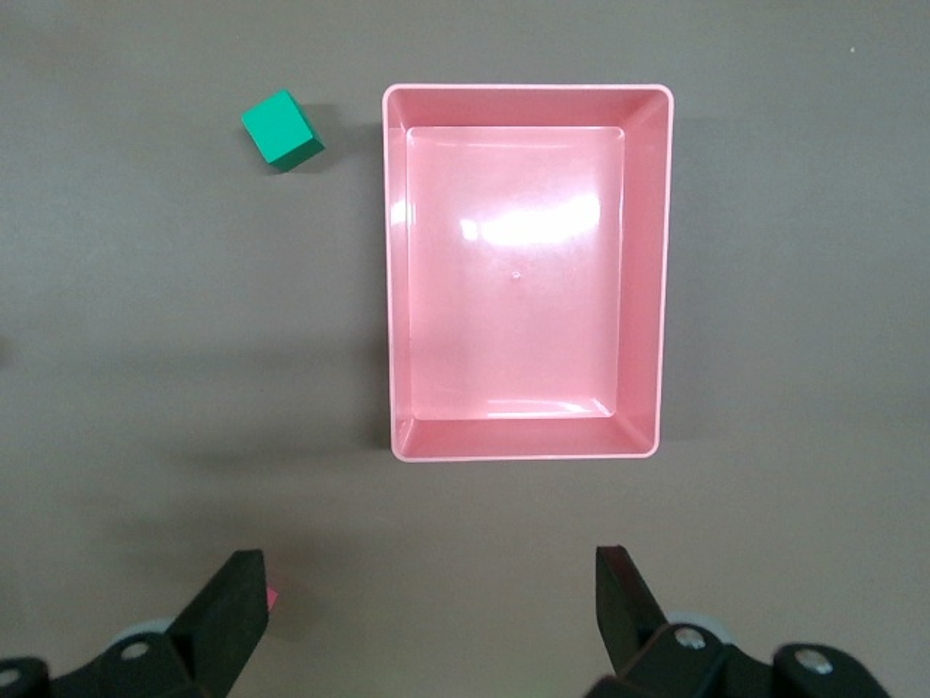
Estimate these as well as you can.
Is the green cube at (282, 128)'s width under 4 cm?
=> no
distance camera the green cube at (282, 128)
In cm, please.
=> ~49.9 cm
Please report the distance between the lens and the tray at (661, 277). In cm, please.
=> ~48.4 cm
